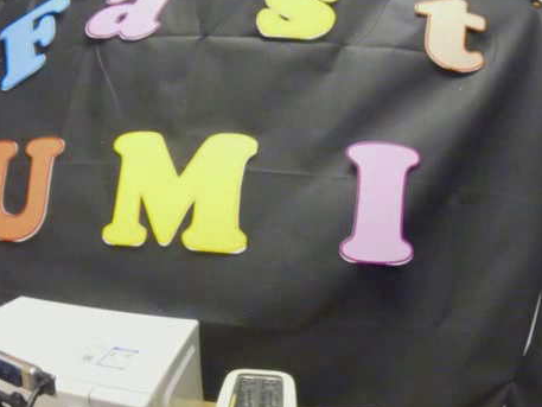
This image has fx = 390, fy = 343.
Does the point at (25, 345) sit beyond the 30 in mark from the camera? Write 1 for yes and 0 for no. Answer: 0
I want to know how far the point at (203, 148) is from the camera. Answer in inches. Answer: 36 in
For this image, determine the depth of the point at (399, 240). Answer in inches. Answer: 33 in
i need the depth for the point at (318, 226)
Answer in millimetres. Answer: 861 mm
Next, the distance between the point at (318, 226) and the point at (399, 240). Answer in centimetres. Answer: 19 cm
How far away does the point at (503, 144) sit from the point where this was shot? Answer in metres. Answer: 0.83 m
